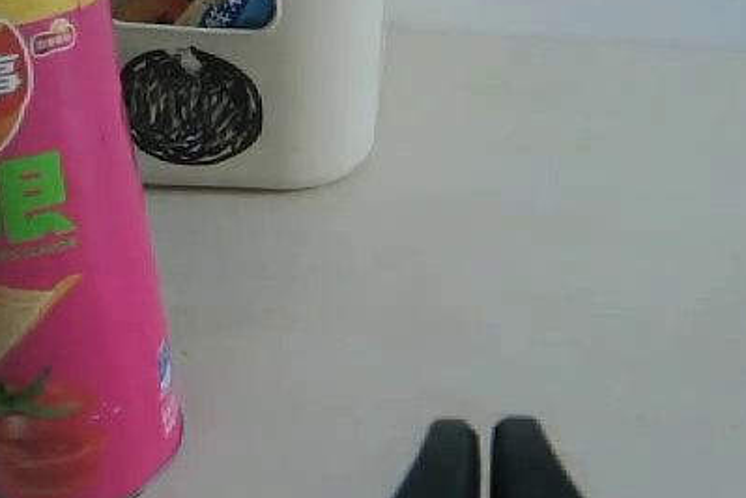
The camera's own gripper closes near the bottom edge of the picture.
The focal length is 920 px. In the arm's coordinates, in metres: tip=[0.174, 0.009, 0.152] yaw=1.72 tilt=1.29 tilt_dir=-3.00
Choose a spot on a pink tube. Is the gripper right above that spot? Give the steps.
Pink tube: at (15, 201)
Spot straight below the gripper: below the picture
Error right in the picture ≈ -0.121 m
Error up in the picture ≈ 0.122 m
Picture right, in the arm's axes = (cos(yaw), sin(yaw)) = (cos(1.72), sin(1.72)) = (-0.149, 0.989)
Picture up, in the arm's axes = (-sin(yaw), cos(yaw)) = (-0.989, -0.149)
Move = error right × picture right + error up × picture up = -0.121 × (-0.149, 0.989) + 0.122 × (-0.989, -0.149) = (-0.103, -0.138) m
Goal = tip + move = (0.174, 0.009) + (-0.103, -0.138) = (0.071, -0.129) m
Length of the move = √((-0.103)² + (-0.138)²) = 0.172 m
Lined up (within 0.02 m)? 0.172 ≥ 0.02, so no
